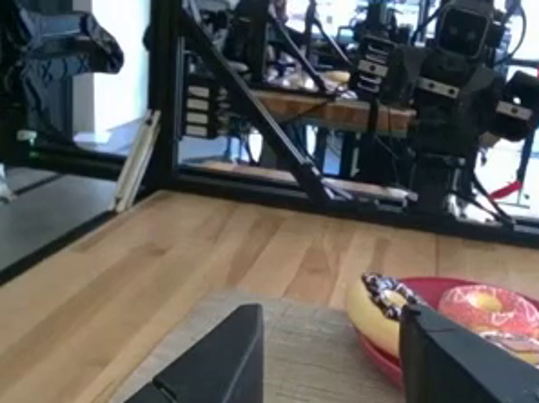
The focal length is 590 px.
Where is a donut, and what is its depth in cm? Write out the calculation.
Position in the image: (485, 309)
Endpoints: (439, 306), (537, 313)
Size in the image = √((537 − 439)² + (313 − 306)²) = 98 px
Actual size ≈ 7.9 cm
Depth = focal length × actual size / size in the image = 590 × 7.9 / 98 = 47.6 cm
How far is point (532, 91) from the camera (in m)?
0.55
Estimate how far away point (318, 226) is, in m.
0.73
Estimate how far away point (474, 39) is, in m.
0.56
